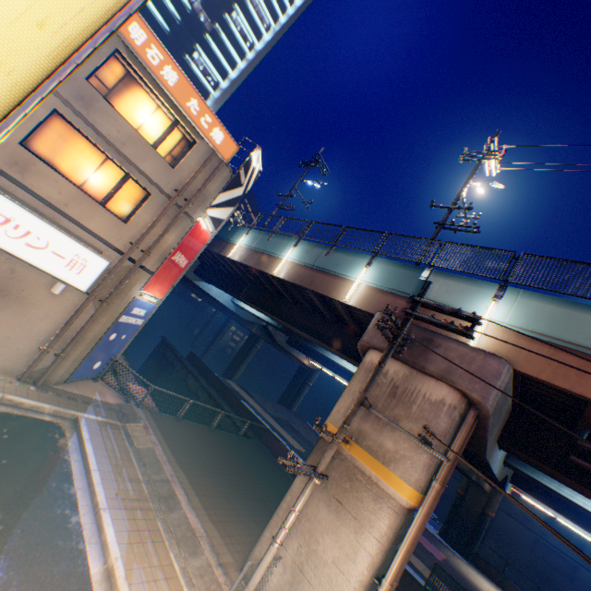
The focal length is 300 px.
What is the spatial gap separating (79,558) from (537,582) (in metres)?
47.0

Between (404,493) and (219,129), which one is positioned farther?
(219,129)

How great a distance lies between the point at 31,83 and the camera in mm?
2152

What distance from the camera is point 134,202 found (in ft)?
40.0

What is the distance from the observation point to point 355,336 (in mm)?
15594

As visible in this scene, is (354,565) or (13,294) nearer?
(354,565)

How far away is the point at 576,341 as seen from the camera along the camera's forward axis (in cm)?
791

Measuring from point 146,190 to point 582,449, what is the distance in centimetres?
1771

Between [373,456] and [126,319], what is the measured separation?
11.8 m

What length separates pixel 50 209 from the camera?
33.2ft

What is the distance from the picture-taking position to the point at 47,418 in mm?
10062

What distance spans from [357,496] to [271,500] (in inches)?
305

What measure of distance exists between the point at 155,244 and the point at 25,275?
4328mm

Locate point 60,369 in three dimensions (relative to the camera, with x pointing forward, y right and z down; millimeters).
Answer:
(11664, -9277, 2934)

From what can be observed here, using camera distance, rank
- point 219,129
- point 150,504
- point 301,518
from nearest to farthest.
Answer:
point 301,518, point 150,504, point 219,129

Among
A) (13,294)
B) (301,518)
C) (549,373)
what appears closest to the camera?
(549,373)

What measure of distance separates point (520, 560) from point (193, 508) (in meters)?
43.3

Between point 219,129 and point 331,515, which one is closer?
point 331,515

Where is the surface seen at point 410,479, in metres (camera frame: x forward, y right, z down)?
(7.66, 2.98, 4.78)

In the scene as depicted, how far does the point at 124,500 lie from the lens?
863 centimetres

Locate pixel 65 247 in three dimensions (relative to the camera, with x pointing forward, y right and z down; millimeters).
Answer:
(10484, -8175, -1720)

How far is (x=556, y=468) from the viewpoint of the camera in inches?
366

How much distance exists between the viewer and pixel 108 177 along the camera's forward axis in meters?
11.4
